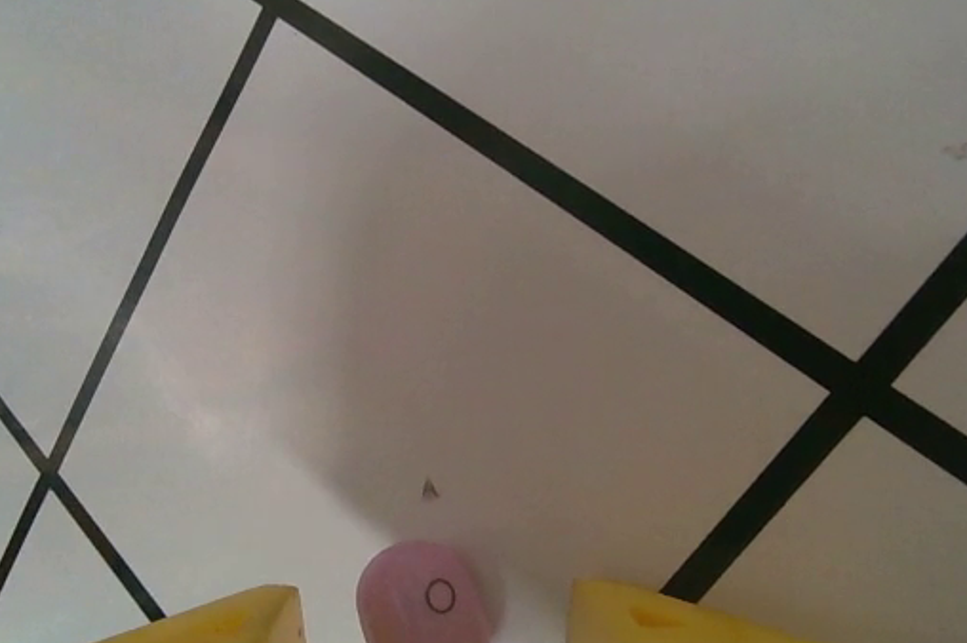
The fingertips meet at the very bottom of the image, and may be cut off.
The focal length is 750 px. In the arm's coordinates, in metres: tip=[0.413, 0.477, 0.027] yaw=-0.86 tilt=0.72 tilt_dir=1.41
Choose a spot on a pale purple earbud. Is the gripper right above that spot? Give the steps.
Pale purple earbud: at (425, 623)
Spot straight below the gripper: (436, 621)
Gap right in the picture ~ -0.001 m
Gap up in the picture ~ 0.000 m
Picture right, in the arm's axes = (cos(yaw), sin(yaw)) = (cos(-0.86), sin(-0.86)) = (0.652, -0.758)
Picture up, in the arm's axes = (-sin(yaw), cos(yaw)) = (0.758, 0.652)
Move = gap right * picture right + gap up * picture up = -0.001 * (0.652, -0.758) + 0.000 * (0.758, 0.652) = (-0.001, 0.001) m
New position = tip + move = (0.413, 0.477) + (-0.001, 0.001) = (0.412, 0.478) m
Distance to move = sqrt((-0.001)**2 + 0.001**2) = 0.001 m
Lined up (within 0.02 m)? 0.001 < 0.02, so yes
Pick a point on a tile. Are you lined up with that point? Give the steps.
Tile: at (611, 166)
Spot straight below the gripper: (436, 621)
Gap right in the picture ~ 0.022 m
Gap up in the picture ~ 0.055 m
Picture right, in the arm's axes = (cos(yaw), sin(yaw)) = (cos(-0.86), sin(-0.86)) = (0.652, -0.758)
Picture up, in the arm's axes = (-sin(yaw), cos(yaw)) = (0.758, 0.652)
Move = gap right * picture right + gap up * picture up = 0.022 * (0.652, -0.758) + 0.055 * (0.758, 0.652) = (0.056, 0.019) m
New position = tip + move = (0.413, 0.477) + (0.056, 0.019) = (0.469, 0.496) m
Distance to move = sqrt(0.056**2 + 0.019**2) = 0.059 m
Lined up (within 0.02 m)? 0.059 >= 0.02, so no
